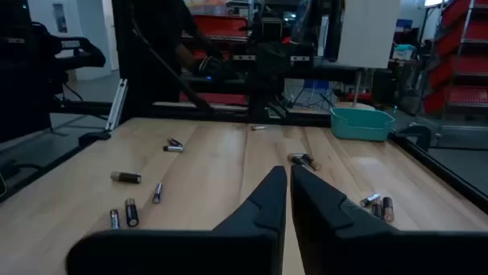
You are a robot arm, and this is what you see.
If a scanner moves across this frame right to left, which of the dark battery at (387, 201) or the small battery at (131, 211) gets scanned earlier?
The dark battery.
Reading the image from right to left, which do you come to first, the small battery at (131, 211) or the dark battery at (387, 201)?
The dark battery.
